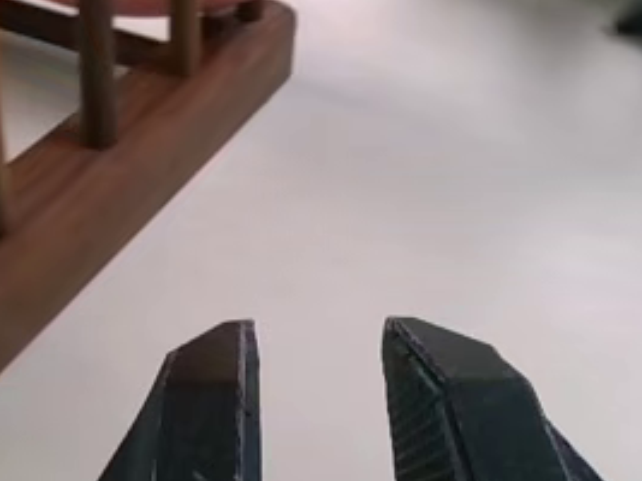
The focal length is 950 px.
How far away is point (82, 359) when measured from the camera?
183mm

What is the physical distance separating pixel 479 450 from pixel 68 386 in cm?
12.2

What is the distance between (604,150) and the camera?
0.872ft

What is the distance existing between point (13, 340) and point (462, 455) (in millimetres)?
130

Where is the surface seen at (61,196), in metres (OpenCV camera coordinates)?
(-0.056, -0.010, 0.200)

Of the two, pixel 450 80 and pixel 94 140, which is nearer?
pixel 94 140

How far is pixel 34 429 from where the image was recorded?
0.168 metres

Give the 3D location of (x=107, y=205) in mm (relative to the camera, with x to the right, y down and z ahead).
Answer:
(-47, -8, 205)

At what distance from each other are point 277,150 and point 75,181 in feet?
0.202

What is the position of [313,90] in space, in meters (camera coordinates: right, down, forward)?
(-0.002, -0.043, 0.275)

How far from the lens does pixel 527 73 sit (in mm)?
295

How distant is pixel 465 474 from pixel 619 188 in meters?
0.194

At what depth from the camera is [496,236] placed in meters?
0.229

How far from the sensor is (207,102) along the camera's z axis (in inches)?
9.36

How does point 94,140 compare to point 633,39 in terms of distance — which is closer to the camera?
point 94,140

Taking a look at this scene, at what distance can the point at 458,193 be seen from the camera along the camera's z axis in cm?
24.2

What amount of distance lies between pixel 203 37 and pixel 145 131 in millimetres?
46

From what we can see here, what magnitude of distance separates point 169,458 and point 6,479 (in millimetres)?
101

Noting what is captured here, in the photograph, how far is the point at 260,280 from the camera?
20.8 centimetres

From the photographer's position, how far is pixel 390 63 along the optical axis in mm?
292
